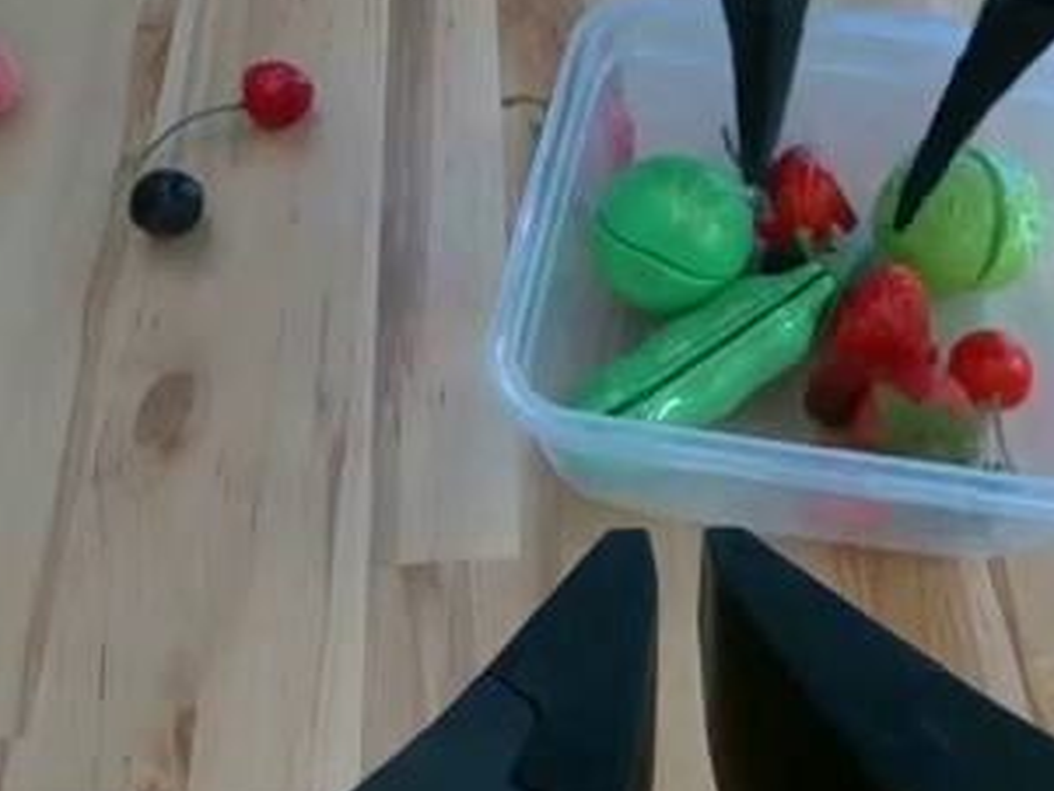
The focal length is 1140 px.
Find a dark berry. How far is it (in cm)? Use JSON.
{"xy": [162, 197], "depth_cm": 39.5}
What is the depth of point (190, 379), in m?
0.367
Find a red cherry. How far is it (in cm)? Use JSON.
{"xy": [271, 85], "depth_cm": 42.7}
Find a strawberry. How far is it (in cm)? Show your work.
Pixel: (810, 218)
Edge pixels: (765, 244), (832, 177)
Size in pixels = sqrt((832 - 765)^2 + (244 - 177)^2) = 95 px
Physical size ≈ 3.2 cm
Distance = focal length * physical size / size in pixels = 1140 * 3.2 / 95 = 38.4 cm
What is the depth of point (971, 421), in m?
0.349
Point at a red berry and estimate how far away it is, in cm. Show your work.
Pixel: (989, 355)
Edge pixels: (962, 339), (1024, 401)
Size in pixels = sqrt((1024 - 962)^2 + (401 - 339)^2) = 88 px
Physical size ≈ 2.6 cm
Distance = focal length * physical size / size in pixels = 1140 * 2.6 / 88 = 33.7 cm
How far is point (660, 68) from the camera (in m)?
0.399
